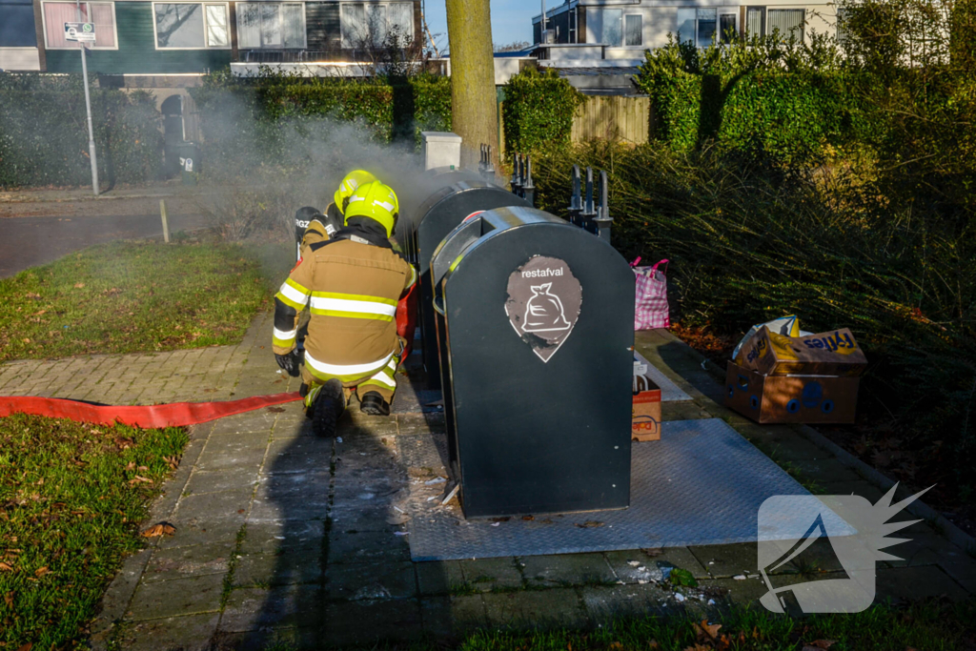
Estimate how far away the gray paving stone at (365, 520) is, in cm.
382.2
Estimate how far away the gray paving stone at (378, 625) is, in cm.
303.3
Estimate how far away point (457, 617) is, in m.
3.07
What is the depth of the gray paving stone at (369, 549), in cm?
356.1
